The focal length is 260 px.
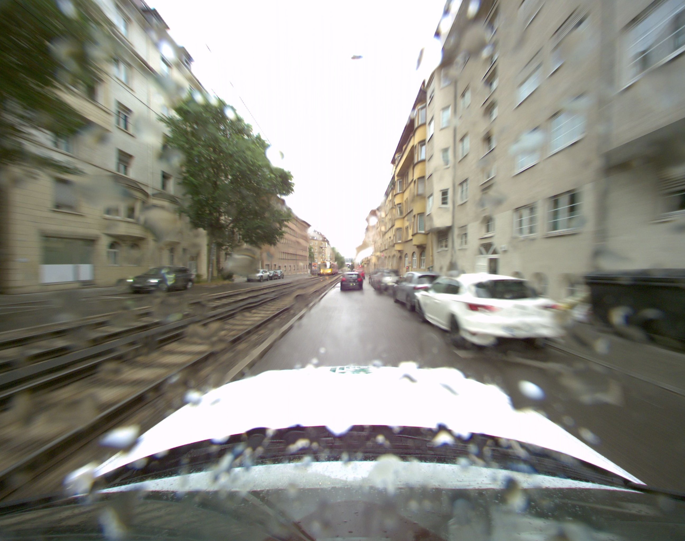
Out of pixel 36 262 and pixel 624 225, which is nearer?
pixel 624 225

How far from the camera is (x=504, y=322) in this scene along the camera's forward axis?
4.48 m

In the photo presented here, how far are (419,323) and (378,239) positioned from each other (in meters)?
56.4

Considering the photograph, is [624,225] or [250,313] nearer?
[624,225]

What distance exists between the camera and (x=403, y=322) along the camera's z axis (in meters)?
7.38

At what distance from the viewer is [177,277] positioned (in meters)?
17.4

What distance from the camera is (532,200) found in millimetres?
9460

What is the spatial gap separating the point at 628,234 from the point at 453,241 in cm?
1061

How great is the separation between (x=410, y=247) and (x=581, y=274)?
77.1ft

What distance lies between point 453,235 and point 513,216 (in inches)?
237

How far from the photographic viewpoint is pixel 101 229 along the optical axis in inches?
655

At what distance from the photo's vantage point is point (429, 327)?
22.4 feet

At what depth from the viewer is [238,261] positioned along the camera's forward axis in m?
36.9

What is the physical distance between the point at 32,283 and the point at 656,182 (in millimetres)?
24232

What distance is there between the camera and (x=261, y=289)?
1985 cm

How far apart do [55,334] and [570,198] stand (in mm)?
15447

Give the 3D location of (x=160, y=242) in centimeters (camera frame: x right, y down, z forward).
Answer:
(-1591, -219, 2182)

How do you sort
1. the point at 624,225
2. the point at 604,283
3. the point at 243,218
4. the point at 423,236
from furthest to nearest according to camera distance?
1. the point at 243,218
2. the point at 423,236
3. the point at 624,225
4. the point at 604,283

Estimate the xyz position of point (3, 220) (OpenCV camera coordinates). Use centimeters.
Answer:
(-1664, -233, 1239)

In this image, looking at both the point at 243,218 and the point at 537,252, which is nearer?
the point at 537,252

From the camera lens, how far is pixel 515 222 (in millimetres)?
10563

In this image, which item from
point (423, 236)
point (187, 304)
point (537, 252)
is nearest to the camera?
point (537, 252)

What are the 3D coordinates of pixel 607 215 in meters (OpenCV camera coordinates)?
(6.80, -1.37, 6.70)
